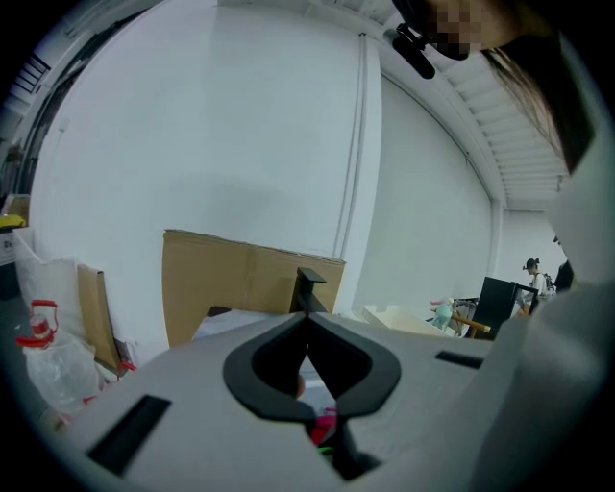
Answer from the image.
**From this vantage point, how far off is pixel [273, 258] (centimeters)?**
Close to 43.8 centimeters.

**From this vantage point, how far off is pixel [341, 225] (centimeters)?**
Close to 52.0 centimeters.

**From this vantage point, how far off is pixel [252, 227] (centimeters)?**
Close to 44.0 centimeters.

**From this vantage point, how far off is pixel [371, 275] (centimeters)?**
Close to 82.2 centimeters.

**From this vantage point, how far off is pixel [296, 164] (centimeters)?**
Close to 46.6 centimeters.

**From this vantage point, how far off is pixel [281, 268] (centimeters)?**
Close to 44.5 centimeters.

